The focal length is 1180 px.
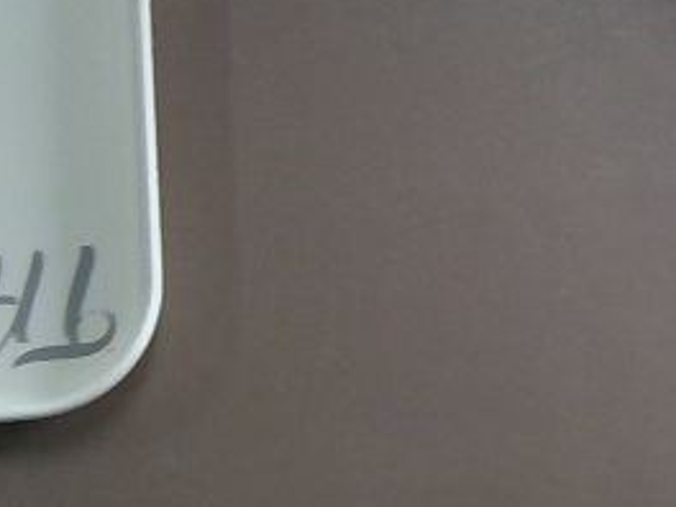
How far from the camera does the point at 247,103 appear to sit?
1.138ft

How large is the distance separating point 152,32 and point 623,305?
0.156 meters

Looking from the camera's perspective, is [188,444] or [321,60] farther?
[321,60]

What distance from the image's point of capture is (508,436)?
0.315 metres

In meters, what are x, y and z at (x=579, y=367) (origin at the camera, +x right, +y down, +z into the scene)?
(0.066, 0.031, 0.318)

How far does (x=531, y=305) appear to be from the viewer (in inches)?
12.76

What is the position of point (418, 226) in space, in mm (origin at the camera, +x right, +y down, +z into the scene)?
(23, -8, 333)

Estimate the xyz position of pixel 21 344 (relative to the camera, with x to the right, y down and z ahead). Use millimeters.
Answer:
(-84, 25, 330)

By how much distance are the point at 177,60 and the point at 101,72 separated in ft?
0.071

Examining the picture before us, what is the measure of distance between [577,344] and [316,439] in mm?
76

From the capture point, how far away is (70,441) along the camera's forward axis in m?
0.323

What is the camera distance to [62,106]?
34.8 cm

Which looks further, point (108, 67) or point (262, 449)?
point (108, 67)

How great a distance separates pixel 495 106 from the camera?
0.342 meters

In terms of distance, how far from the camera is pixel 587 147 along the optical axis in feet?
1.103

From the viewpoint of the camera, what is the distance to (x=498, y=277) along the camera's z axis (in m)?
0.327

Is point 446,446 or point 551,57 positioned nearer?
point 446,446

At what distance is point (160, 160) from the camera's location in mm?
343

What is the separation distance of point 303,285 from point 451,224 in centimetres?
4.5

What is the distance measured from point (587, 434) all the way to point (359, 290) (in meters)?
0.074

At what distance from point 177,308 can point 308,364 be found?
3.9 centimetres
